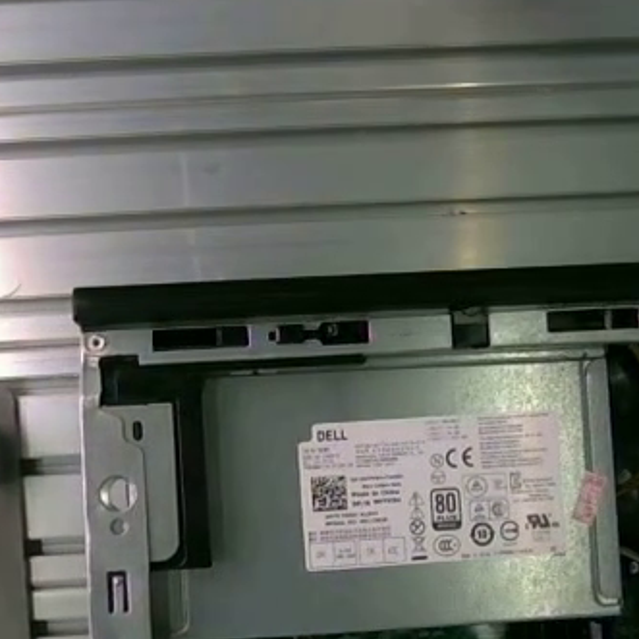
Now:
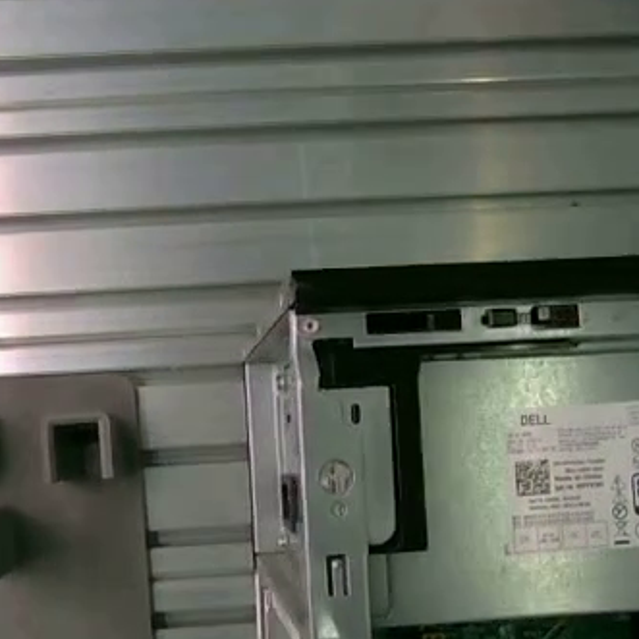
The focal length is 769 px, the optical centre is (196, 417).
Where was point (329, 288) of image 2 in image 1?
[109, 305]
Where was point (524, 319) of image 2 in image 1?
[312, 335]
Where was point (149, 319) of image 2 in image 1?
[31, 329]
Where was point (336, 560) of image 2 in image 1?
[117, 577]
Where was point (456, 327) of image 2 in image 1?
[243, 343]
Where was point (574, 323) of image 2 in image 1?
[363, 339]
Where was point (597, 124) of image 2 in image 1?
[483, 134]
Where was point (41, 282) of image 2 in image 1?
out of view
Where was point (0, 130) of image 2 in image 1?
out of view
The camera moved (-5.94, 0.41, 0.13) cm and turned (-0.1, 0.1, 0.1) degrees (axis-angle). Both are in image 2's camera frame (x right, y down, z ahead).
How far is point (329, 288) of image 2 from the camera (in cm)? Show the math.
Same point in image 1: (109, 305)
Lens distortion: small
With the camera's turn undone = (109, 305) rotated by (0.1, -0.1, -0.1) degrees = (107, 304)
Shift in x = 107 − 329 = -222 px
Pixels from centre = 107 − 196 = -89 px
Depth = (focal length × move right − pixels from centre × move ahead) ÷ shift = (769 × (-5.94) − (-89) × 0.13) ÷ (-222) = (-4567.86 − (-11.57)) ÷ (-222) = -4556.29 ÷ (-222) = 20.5 cm
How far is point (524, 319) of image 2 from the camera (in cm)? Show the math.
Same point in image 1: (312, 335)
Lens distortion: small
With the camera's turn undone = (312, 335) rotated by (0.1, -0.1, -0.1) degrees = (311, 333)
Shift in x = 311 − 524 = -213 px
Pixels from centre = 311 − 196 = 115 px
Depth = (focal length × move right − pixels from centre × move ahead) ÷ shift = (769 × (-5.94) − 115 × 0.13) ÷ (-213) = (-4567.86 − 14.95) ÷ (-213) = -4582.81 ÷ (-213) = 21.5 cm
